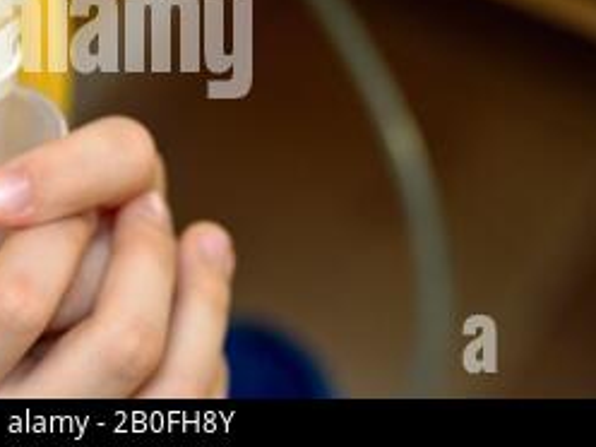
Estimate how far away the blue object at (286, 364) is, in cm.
83.5
